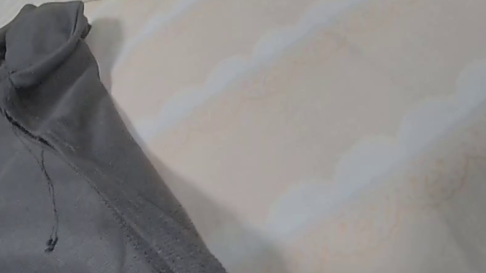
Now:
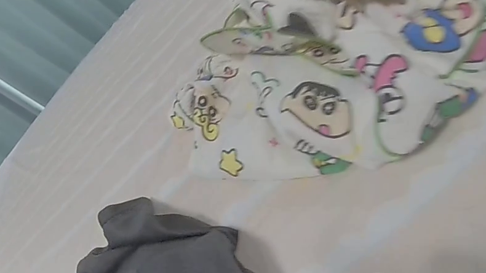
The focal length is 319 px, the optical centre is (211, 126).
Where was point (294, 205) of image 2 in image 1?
[128, 5]
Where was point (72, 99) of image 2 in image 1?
out of view
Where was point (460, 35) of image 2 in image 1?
out of view
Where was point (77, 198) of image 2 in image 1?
out of view
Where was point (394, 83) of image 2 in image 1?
out of view
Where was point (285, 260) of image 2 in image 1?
[109, 40]
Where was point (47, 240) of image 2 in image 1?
out of view
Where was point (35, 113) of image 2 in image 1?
out of view
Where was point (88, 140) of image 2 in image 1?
out of view
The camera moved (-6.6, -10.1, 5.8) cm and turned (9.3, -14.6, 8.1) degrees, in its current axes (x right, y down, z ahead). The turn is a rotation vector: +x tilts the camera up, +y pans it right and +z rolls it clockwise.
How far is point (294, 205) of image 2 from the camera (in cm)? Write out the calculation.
Same point in image 1: (128, 5)
Lens distortion: too large to triangulate
Depth ≈ 20.2 cm
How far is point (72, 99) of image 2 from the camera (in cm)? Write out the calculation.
Same point in image 1: out of view, so can't triangulate
Depth ≈ 88.0 cm
